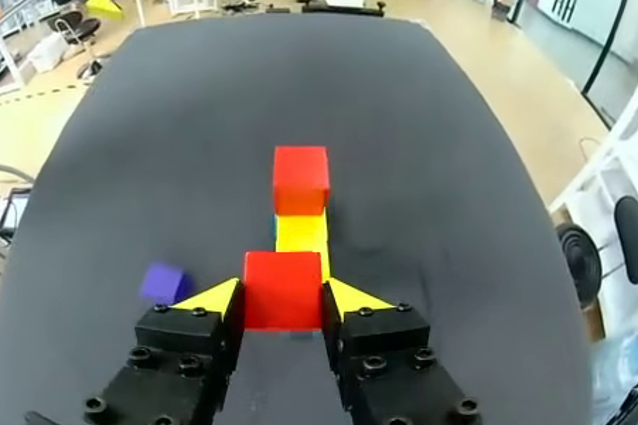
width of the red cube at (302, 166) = 3.0 cm
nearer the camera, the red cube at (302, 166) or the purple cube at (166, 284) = The red cube
